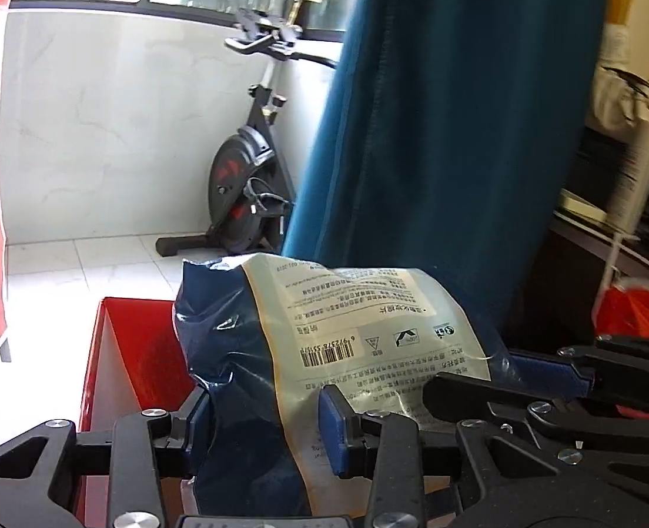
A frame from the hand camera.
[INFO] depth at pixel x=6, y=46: 47.9 in.
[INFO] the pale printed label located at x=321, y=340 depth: 6.4 in.
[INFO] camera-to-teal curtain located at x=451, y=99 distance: 15.3 in.
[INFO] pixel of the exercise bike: x=251, y=175
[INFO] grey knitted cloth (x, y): Grey knitted cloth not found.
